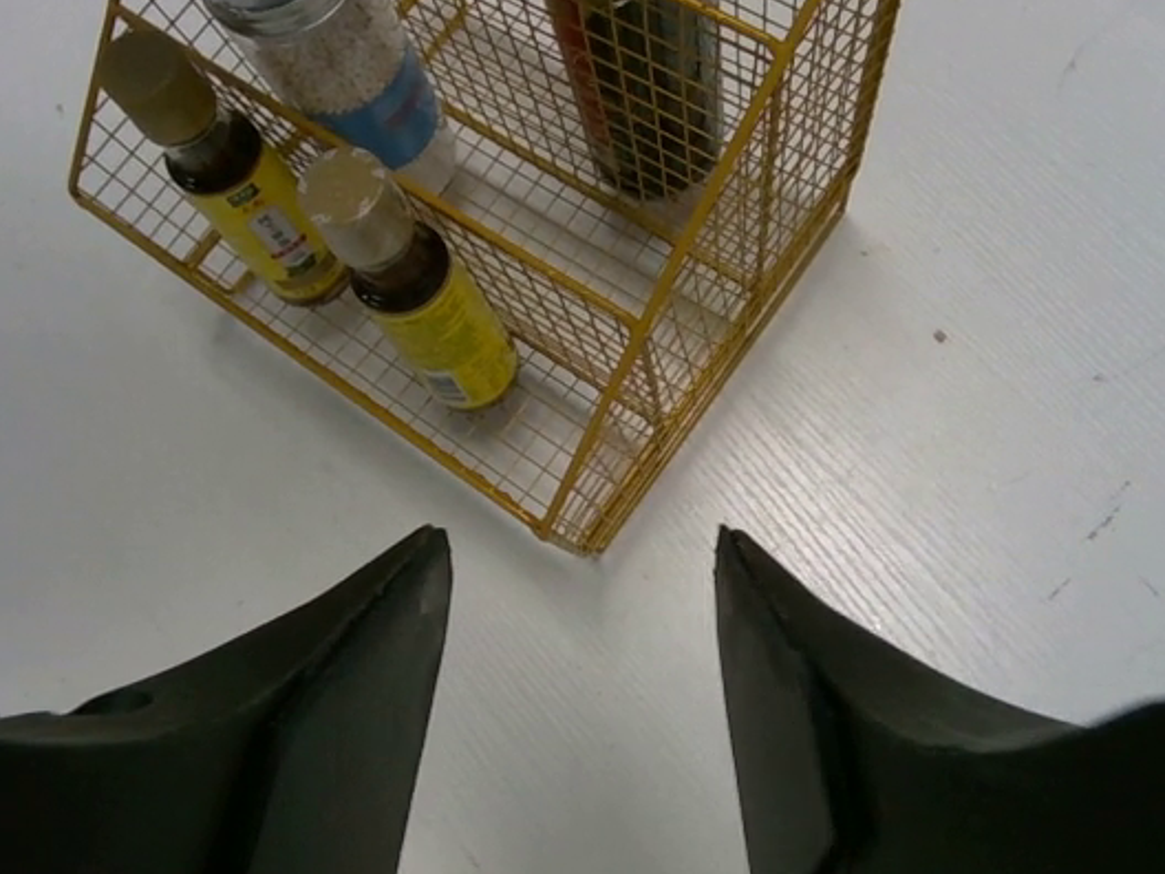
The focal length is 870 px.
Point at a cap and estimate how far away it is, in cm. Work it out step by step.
Pixel: (148, 73)
Opposite edges: (126, 114), (188, 61)
Size in pixels = √((188 − 126)² + (114 − 61)²) = 82 px
Physical size ≈ 2.7 cm
Depth = focal length × physical size ÷ size in pixels = 870 × 2.7 ÷ 82 = 28.6 cm
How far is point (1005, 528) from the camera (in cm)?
38.8
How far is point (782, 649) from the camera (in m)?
0.10
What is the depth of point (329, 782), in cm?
9.1
